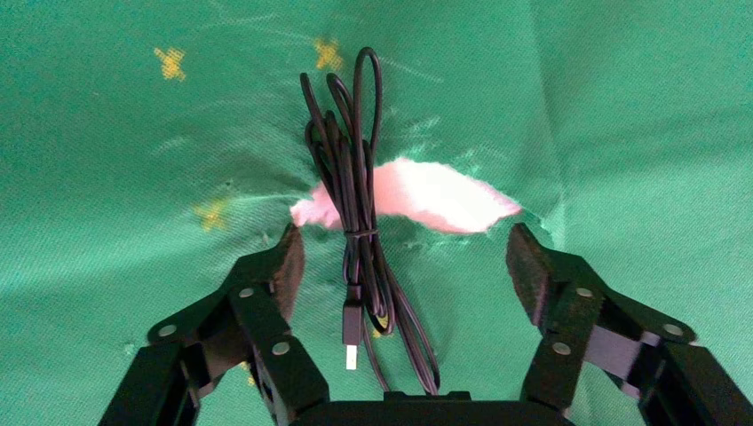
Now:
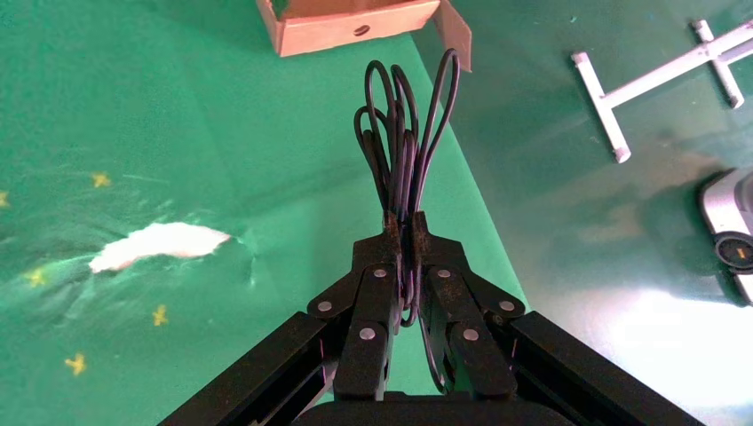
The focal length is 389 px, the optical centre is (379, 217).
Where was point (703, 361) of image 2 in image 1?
out of view
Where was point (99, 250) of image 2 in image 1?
[307, 189]
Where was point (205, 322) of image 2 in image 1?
[450, 351]
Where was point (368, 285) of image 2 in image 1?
on the gripper
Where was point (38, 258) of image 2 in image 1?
[218, 185]
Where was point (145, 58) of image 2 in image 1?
out of view
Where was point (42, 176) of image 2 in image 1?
[237, 31]
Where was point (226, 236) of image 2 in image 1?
[516, 208]
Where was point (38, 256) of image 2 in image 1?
[218, 180]
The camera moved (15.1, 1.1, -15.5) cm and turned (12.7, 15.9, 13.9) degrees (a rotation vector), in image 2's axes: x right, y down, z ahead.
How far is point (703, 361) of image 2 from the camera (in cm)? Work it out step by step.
In image 1: out of view, so can't triangulate
Estimated depth: about 90.2 cm
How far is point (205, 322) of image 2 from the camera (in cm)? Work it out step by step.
In image 1: (450, 351)
Lens distortion: small
Without the rotation = (450, 351) rotated by (-12.7, -15.9, -13.9) degrees = (387, 442)
Disparity in x = 387 - 205 = 182 px
Pixels from centre = 387 - 379 = 8 px
Depth = (focal length * move right - pixels from centre * move ahead) / disparity = (389 * 15.1 - 8 * (-15.5)) / 182 = (5873.9 - (-124)) / 182 = 5997.9 / 182 = 33.0 cm
